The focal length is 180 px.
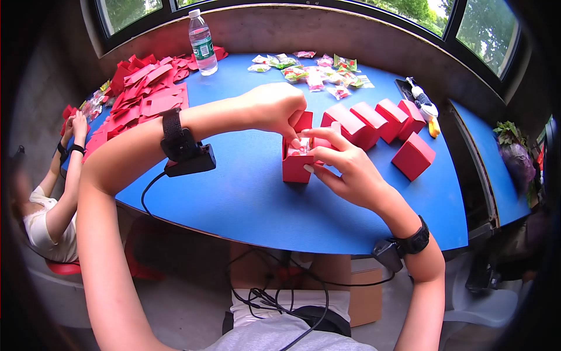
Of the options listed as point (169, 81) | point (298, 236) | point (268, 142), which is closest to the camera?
point (298, 236)

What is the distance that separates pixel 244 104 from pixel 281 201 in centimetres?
17.2

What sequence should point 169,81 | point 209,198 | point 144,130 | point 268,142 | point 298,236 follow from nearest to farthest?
point 144,130 → point 298,236 → point 209,198 → point 268,142 → point 169,81

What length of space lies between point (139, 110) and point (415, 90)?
844 mm

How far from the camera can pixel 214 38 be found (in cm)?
52.0

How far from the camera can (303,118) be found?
0.280m

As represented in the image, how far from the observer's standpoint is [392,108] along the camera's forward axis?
311mm

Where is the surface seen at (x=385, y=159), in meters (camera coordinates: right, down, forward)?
(0.215, -0.014, 0.337)

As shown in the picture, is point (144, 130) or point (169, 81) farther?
point (169, 81)

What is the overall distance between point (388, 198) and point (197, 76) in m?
0.611

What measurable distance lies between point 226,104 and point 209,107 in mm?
21

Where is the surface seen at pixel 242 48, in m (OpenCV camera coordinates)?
(-0.153, -0.445, 0.565)

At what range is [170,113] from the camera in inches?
6.36

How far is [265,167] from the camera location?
32.6 centimetres

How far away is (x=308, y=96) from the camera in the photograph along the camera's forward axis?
0.431 m

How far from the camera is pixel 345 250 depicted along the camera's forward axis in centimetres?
25.4

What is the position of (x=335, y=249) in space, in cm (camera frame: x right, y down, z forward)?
(8.2, 13.1, 25.6)

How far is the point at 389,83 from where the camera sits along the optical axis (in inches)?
19.06

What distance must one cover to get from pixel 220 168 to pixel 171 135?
0.173 metres

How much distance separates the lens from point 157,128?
15.3cm

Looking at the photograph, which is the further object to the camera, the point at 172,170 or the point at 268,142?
the point at 268,142

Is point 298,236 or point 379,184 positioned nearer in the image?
point 379,184

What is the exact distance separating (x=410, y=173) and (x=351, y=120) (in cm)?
16.9
